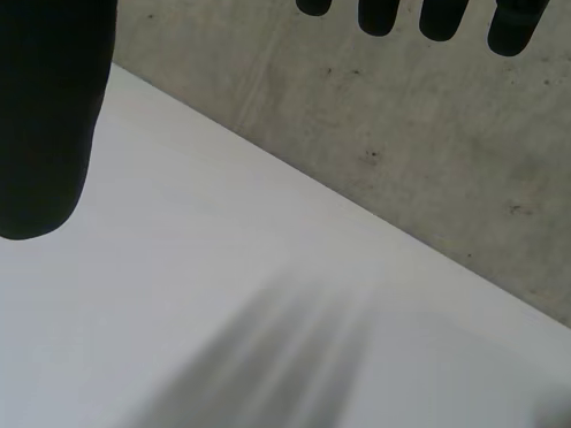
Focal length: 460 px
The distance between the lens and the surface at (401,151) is 63.1cm.
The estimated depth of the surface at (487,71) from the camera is 56.4cm.
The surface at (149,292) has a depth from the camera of 31.7cm.
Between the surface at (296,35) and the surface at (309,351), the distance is 47.2cm.
